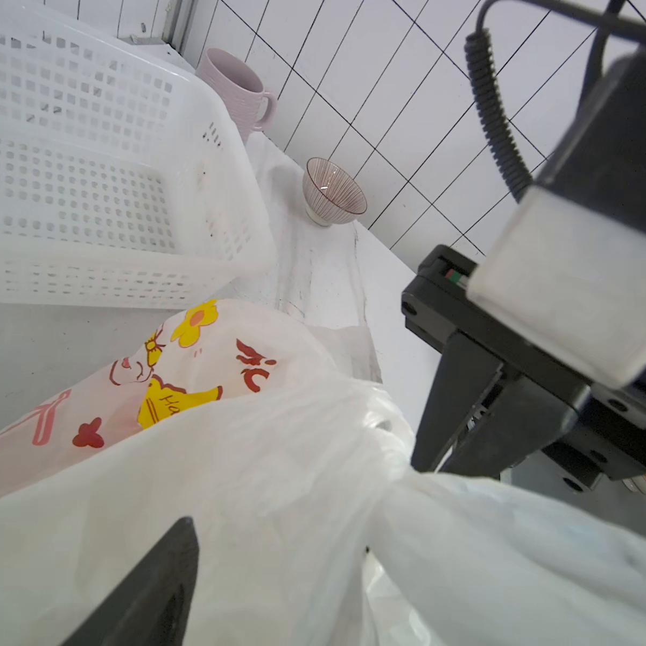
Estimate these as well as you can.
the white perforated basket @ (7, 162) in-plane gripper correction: 284 mm left and 62 mm up.
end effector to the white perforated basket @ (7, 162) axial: 301 mm.
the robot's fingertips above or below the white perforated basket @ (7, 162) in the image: Below.
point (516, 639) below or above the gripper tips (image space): Below.
